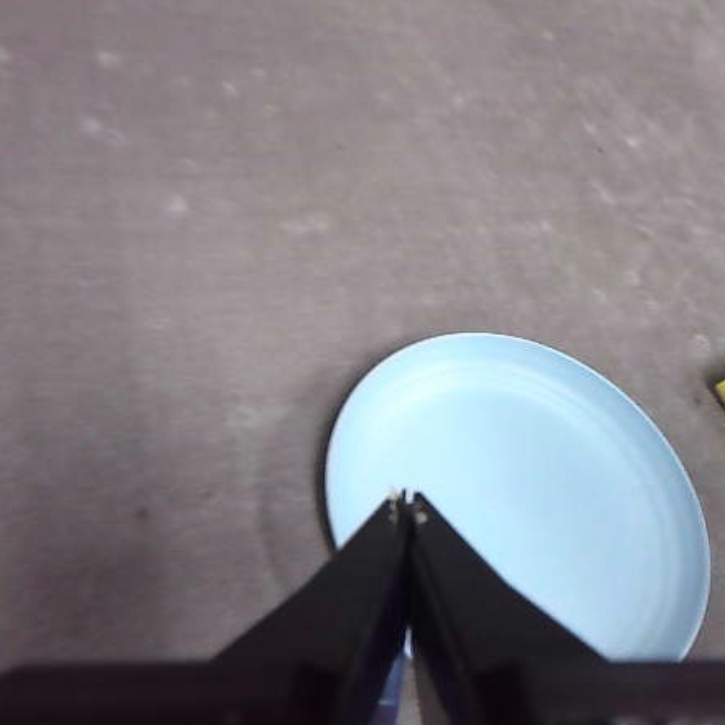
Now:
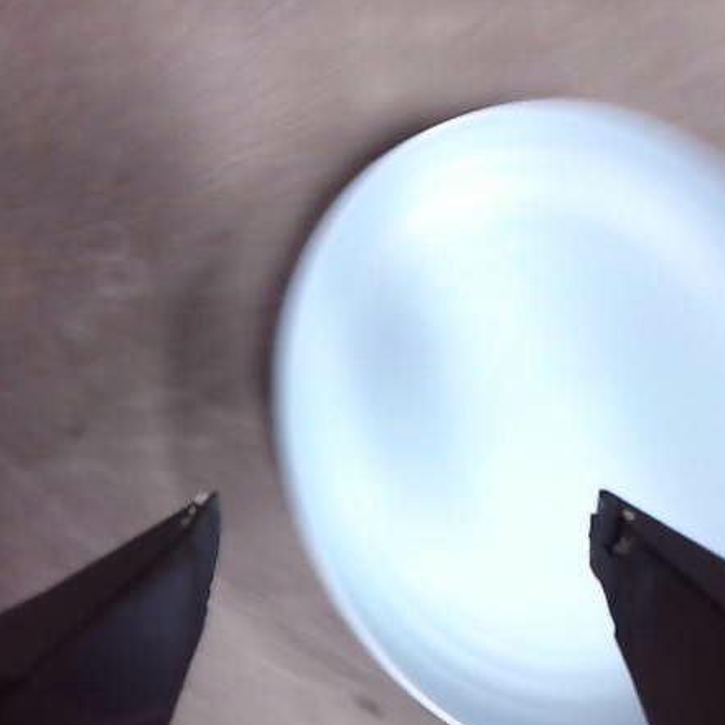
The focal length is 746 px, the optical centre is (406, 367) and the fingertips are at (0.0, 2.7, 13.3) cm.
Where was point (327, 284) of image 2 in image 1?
[356, 420]
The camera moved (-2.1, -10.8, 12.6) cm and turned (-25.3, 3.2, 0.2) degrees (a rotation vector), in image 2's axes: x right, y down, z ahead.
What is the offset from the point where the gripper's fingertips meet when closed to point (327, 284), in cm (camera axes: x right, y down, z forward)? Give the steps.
Match in image 1: (356, 420)
Lens distortion: small
Corrected for the turn = (356, 420) rotated by (25.3, -3.2, -0.2) degrees = (308, 77)
Shift in y = 77 − 284 = -207 px
Pixels from centre = 77 − 367 = -290 px
Depth = (focal length × move down − pixels from centre × move ahead) / shift = (746 × (-10.8) − (-290) × 12.6) / (-207) = (-8056.8 − (-3654)) / (-207) = -4402.8 / (-207) = 21.3 cm
Right of the camera = (x − centre x) × depth / focal length = (327 − 406) × 21.3 / 746 = -2.3 cm
Down from the camera = (y − centre y) × depth / focal length = (284 − 367) × 21.3 / 746 = -2.4 cm
Offset = (right, down, depth) − fingertips = (-2.3, -2.4, 21.3) − (0.0, 2.7, 13.3) = (-2.3, -5.1, 8.0) cm
Is that point where the fingertips would close? no
